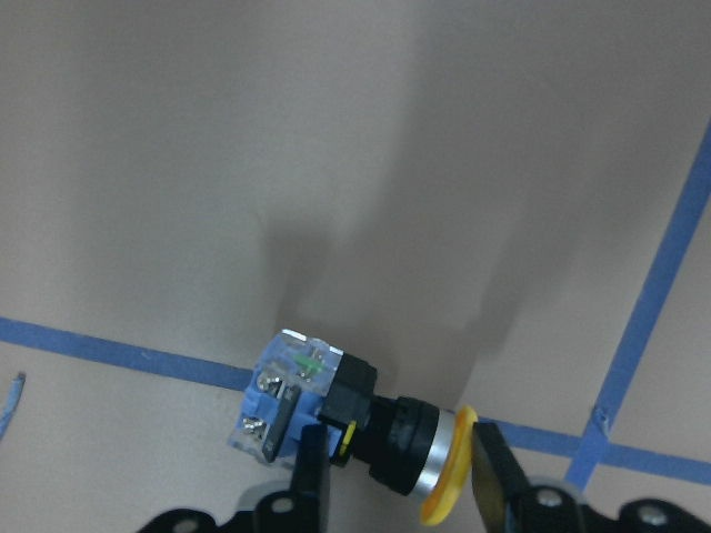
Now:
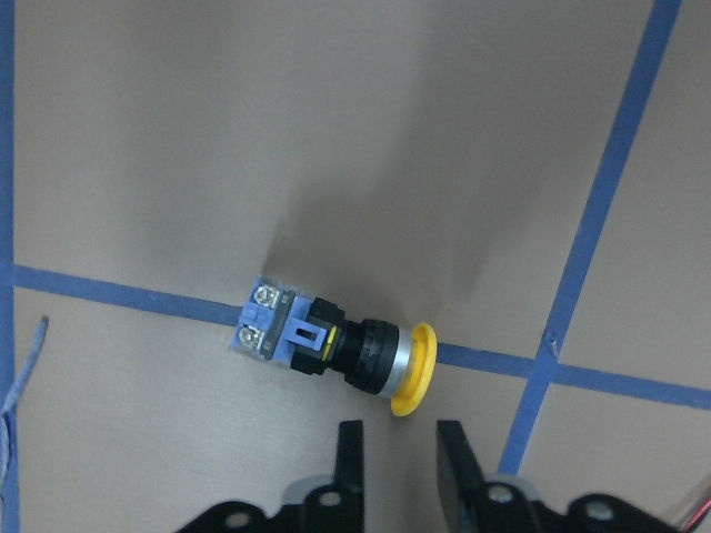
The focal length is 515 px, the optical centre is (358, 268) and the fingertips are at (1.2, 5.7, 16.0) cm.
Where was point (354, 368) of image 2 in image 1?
[379, 456]
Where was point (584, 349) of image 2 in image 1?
[638, 427]
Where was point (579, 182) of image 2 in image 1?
[644, 237]
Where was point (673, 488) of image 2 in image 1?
out of view
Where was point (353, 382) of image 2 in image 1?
[379, 477]
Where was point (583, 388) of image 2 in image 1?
[634, 470]
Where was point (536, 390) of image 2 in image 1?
[580, 471]
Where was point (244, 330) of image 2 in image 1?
[247, 418]
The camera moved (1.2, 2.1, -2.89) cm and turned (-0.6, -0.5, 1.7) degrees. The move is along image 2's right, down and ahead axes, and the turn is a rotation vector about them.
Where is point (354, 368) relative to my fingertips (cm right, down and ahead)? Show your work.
In image 1: (379, 456)
Lens distortion: small
With the camera's turn undone = (379, 456) rotated by (0.6, 0.5, -1.7) degrees = (389, 449)
Parallax in y = 449 - 368 = 81 px
Pixels from centre = 449 - 268 = 181 px
Depth = (focal length × move down - pixels from centre × move ahead) / parallax = (515 × 2.1 - 181 × (-2.89)) / 81 = (1081.5 - (-523.09)) / 81 = 1604.59 / 81 = 19.8 cm
Right of the camera = (x - centre x) × depth / focal length = (354 - 358) × 19.8 / 515 = -0.2 cm
Down from the camera = (y - centre y) × depth / focal length = (368 - 268) × 19.8 / 515 = 3.8 cm
From the fingertips = (right, down, depth) - fingertips = (-0.2, 3.8, 19.8) - (1.2, 5.7, 16.0) = (-1.4, -1.9, 3.8) cm
Would the fingertips close on that exact spot? no
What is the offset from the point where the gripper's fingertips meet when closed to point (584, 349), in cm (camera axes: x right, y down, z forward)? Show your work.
In image 1: (638, 427)
Lens distortion: small
With the camera's turn undone = (638, 427) rotated by (0.6, 0.5, -1.7) degrees = (648, 413)
Parallax in x = 648 - 584 = 64 px
Pixels from centre = 648 - 358 = 290 px
Depth = (focal length × move right - pixels from centre × move ahead) / parallax = (515 × 1.2 - 290 × (-2.89)) / 64 = (618 - (-838.1)) / 64 = 1456.1 / 64 = 22.8 cm
Right of the camera = (x - centre x) × depth / focal length = (584 - 358) × 22.8 / 515 = 10.0 cm
Down from the camera = (y - centre y) × depth / focal length = (349 - 268) × 22.8 / 515 = 3.6 cm
From the fingertips = (right, down, depth) - fingertips = (10.0, 3.6, 22.8) - (1.2, 5.7, 16.0) = (8.8, -2.1, 6.8) cm
Would the fingertips close on that exact spot? no
